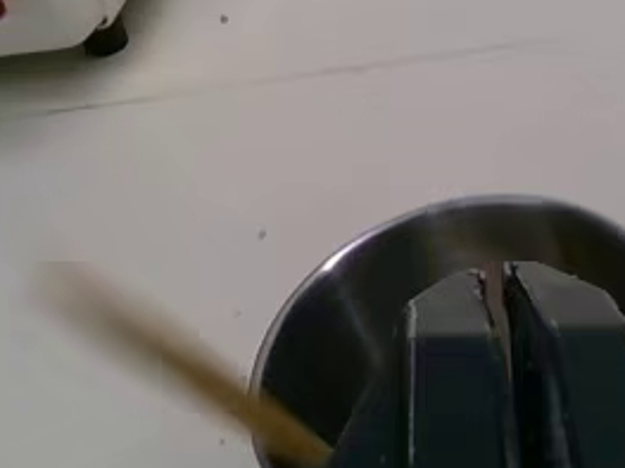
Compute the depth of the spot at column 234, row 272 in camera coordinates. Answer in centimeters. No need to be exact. 29 cm
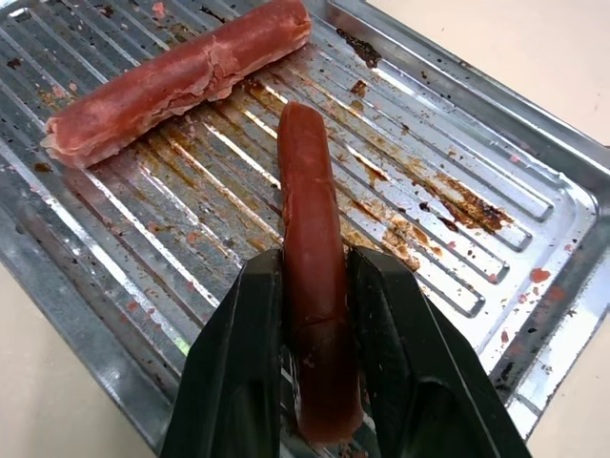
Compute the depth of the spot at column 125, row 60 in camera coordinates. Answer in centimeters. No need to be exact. 14 cm
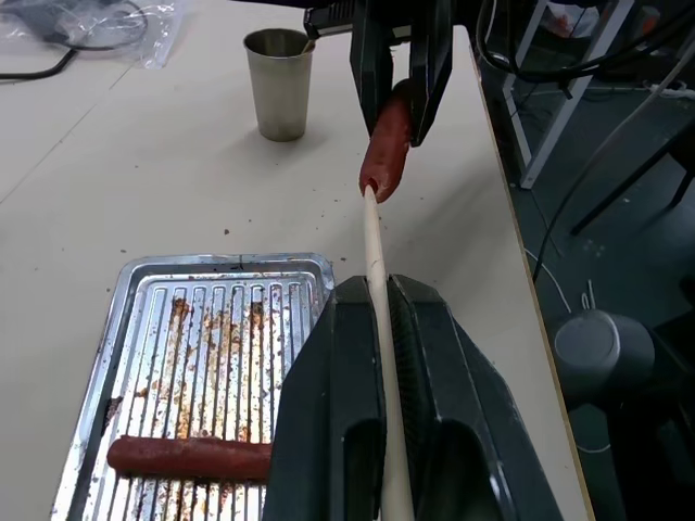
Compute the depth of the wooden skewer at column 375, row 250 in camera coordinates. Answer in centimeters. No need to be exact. 11 cm
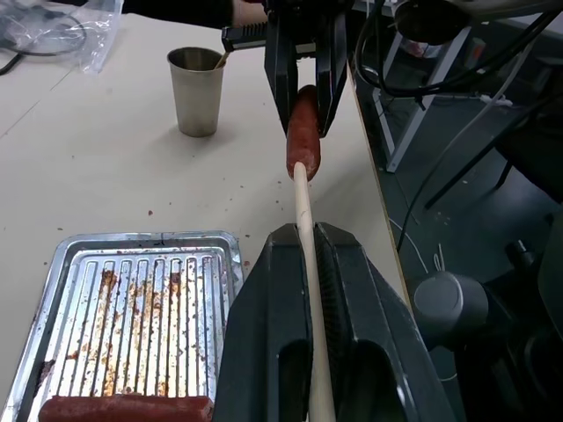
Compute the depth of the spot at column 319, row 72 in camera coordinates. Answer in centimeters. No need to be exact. 18 cm
